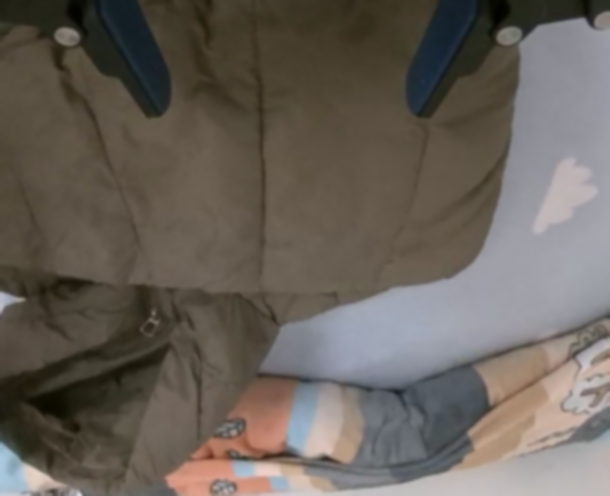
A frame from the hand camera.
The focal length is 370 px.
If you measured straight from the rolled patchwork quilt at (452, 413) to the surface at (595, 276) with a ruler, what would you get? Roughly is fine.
265 mm
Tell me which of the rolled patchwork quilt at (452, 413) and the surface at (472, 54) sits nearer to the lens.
The surface at (472, 54)
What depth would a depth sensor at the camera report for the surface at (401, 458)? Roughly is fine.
428 mm
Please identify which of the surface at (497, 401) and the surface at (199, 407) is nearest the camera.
The surface at (199, 407)
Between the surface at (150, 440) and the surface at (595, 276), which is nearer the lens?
The surface at (150, 440)
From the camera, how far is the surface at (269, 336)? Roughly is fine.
317 mm
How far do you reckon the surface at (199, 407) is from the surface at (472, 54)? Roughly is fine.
312 mm
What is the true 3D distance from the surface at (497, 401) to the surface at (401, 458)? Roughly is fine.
152 mm
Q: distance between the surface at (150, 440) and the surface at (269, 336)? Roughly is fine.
146 mm
